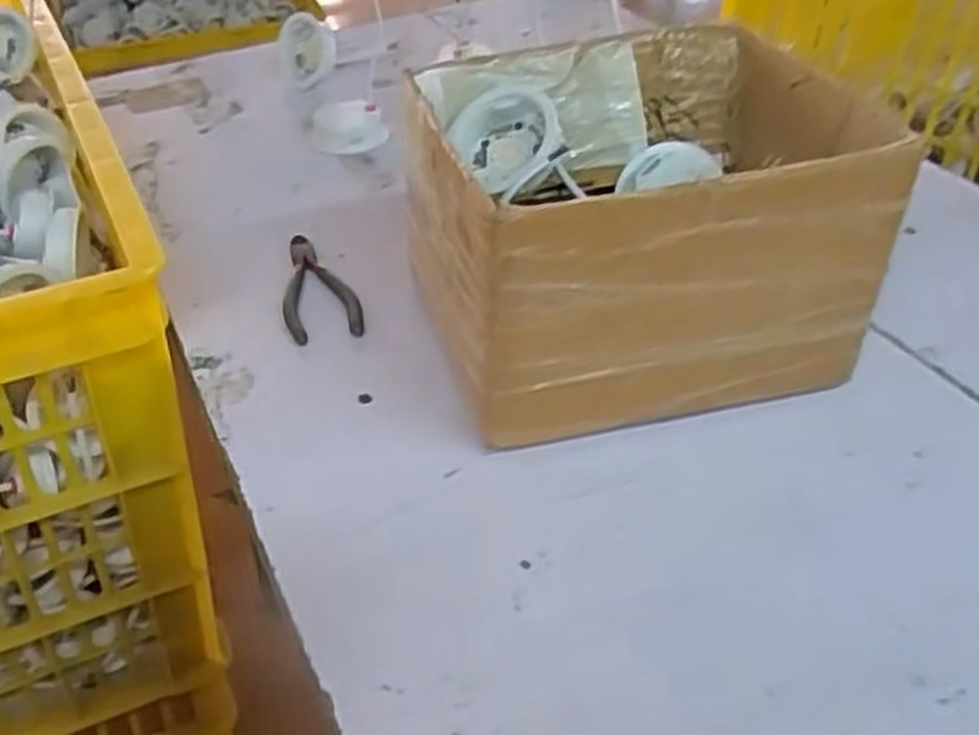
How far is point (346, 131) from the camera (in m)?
0.844
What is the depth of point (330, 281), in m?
0.669
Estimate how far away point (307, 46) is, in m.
0.935
